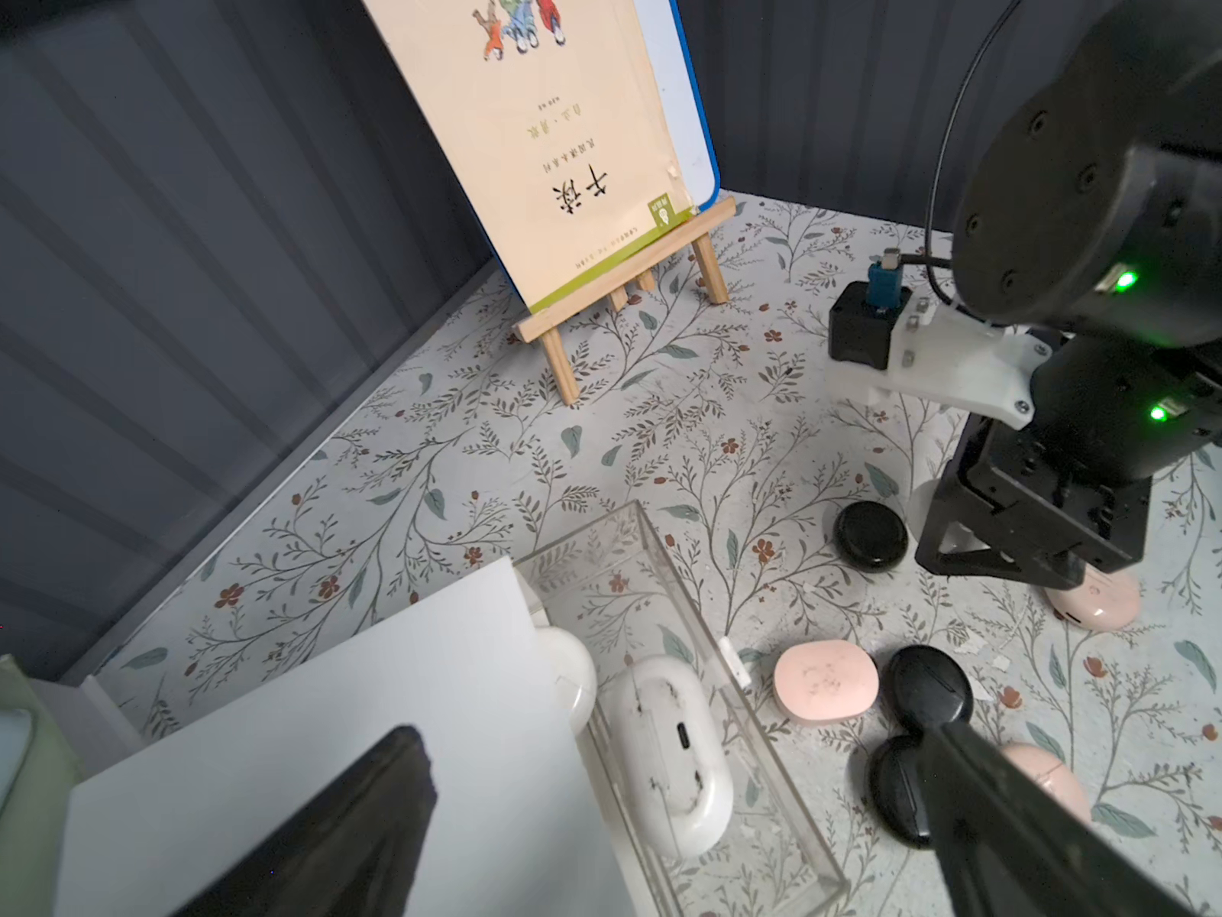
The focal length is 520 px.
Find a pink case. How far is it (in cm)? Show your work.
Pixel: (827, 682)
Endpoints: (774, 692), (877, 671)
Span in pixels = √((877 - 774)² + (692 - 671)²) = 105 px
True span ≈ 5.9 cm
Distance from the camera = focal length · true span / span in pixels = 520 · 5.9 / 105 = 29.2 cm
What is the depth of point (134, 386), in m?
0.36
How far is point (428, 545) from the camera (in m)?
0.39
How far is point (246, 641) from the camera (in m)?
0.36
